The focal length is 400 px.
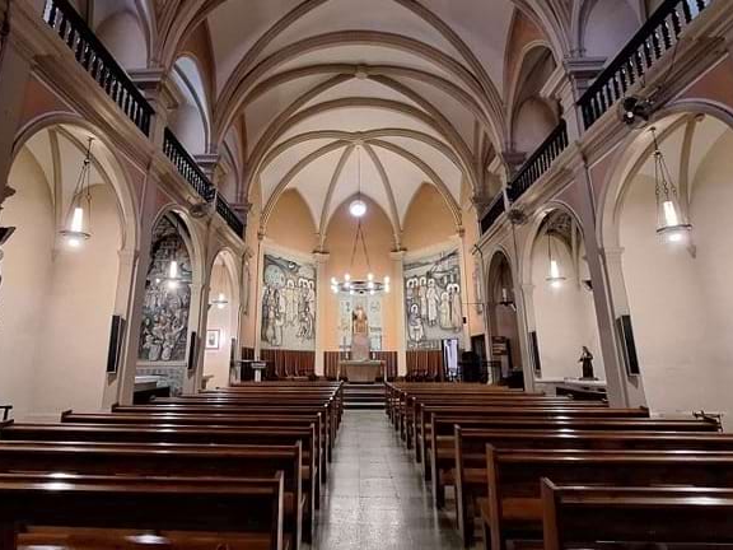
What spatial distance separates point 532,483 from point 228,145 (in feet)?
38.8

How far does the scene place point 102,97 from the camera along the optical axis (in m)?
5.03

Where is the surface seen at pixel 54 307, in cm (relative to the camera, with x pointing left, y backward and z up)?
(541, -693, -56)

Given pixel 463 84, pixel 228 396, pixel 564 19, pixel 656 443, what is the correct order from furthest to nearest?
pixel 463 84
pixel 564 19
pixel 228 396
pixel 656 443

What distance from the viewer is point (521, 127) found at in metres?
10.3

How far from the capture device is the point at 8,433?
267 centimetres

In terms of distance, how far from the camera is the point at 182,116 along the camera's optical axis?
10.2 meters

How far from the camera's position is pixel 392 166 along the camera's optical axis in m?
17.1

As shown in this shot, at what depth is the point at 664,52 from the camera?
14.9ft

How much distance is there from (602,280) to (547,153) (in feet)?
10.3

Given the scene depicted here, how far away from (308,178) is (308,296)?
5.05 metres

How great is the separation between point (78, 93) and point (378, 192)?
14438 millimetres

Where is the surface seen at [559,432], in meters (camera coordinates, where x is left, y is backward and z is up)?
(-1.40, -2.93, -1.14)

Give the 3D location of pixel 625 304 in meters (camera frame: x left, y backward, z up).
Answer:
(-3.65, -5.70, -0.42)

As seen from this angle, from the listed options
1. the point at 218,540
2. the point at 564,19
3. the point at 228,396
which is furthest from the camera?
the point at 564,19

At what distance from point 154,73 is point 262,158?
233 inches

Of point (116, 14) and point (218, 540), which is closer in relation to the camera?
point (218, 540)

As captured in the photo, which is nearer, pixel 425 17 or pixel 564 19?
pixel 564 19

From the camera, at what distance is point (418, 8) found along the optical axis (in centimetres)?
923

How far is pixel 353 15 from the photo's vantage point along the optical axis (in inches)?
388

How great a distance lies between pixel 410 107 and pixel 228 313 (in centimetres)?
860

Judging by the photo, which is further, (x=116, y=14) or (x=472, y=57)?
(x=472, y=57)

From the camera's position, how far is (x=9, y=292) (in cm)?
632
